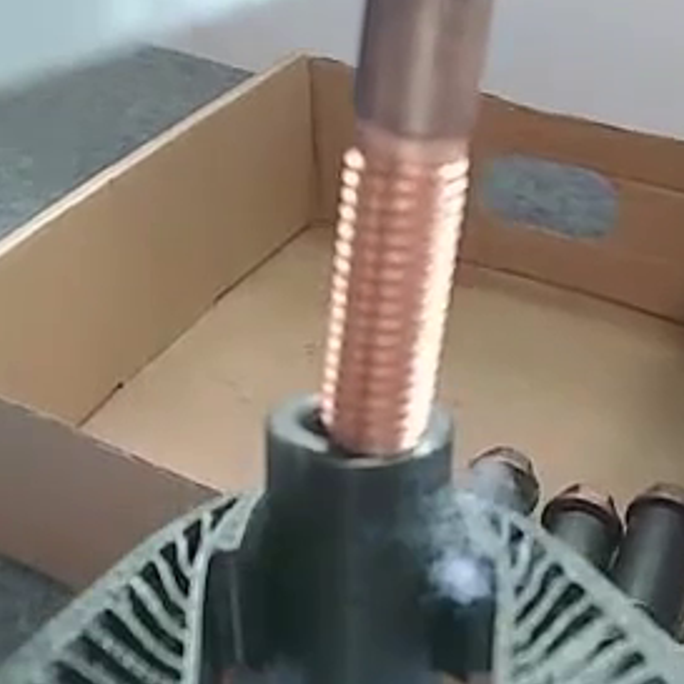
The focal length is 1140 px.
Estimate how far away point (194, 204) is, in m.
0.353
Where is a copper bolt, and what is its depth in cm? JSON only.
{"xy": [427, 26], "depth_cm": 8.2}
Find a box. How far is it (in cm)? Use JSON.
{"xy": [86, 377], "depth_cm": 32.5}
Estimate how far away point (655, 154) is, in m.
0.361
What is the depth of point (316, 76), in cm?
39.7
